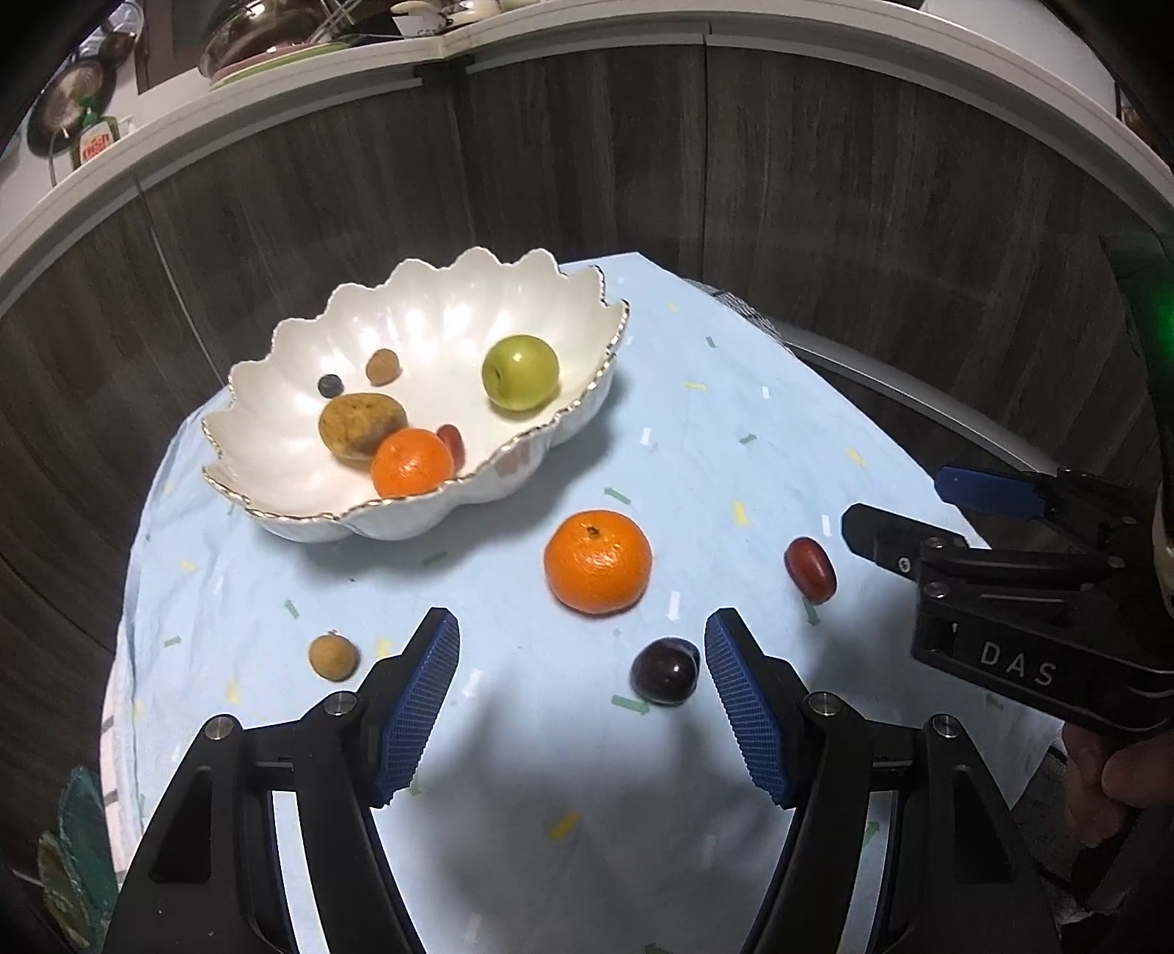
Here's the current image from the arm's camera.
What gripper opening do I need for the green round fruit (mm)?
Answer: 47
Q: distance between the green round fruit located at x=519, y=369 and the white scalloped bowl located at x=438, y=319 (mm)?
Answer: 143
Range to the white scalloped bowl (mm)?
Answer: 343
